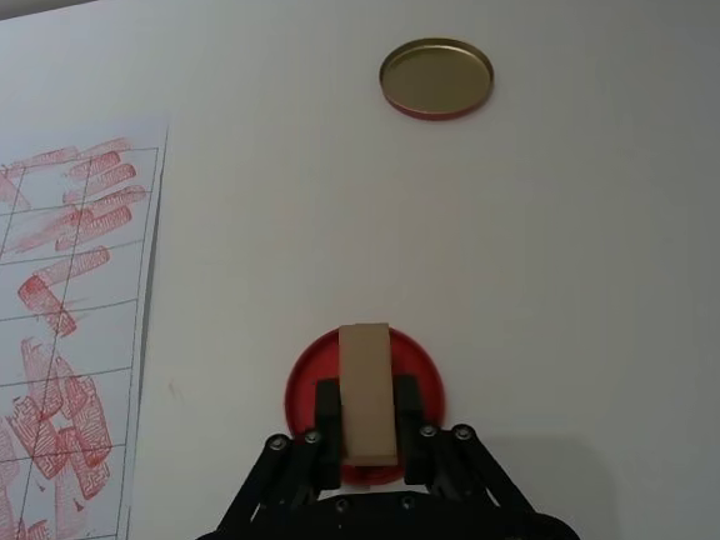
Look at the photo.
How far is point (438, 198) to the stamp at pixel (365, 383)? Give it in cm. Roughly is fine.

I'd say 13 cm.

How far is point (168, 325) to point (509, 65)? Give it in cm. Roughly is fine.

I'd say 25 cm.

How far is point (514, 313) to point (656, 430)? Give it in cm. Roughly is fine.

I'd say 7 cm.

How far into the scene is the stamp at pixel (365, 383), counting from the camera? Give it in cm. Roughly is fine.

That's 16 cm.

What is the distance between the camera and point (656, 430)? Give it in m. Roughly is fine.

Maybe 0.20 m.

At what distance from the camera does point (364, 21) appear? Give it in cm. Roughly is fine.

Looks like 33 cm.

